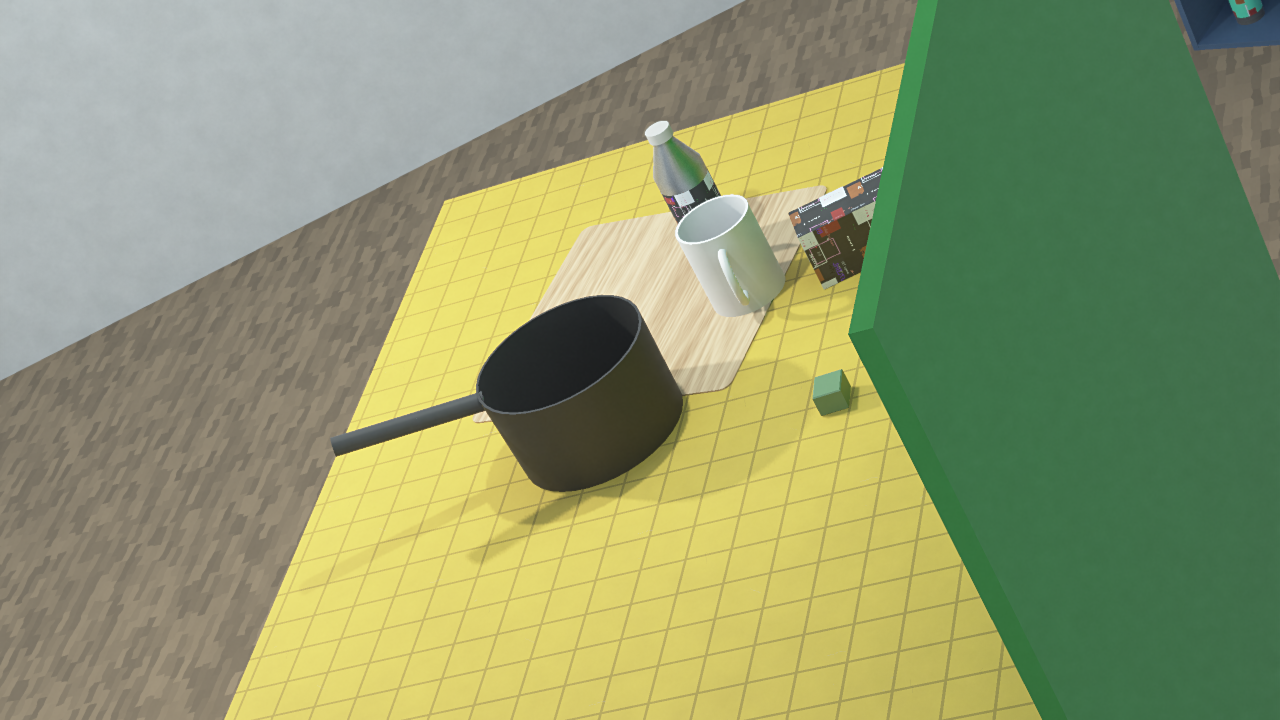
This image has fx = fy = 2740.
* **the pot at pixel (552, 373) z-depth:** 309 centimeters.
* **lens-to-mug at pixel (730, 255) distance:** 305 centimeters.
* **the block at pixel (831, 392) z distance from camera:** 285 centimeters.
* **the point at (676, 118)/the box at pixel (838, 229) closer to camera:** The box at pixel (838, 229).
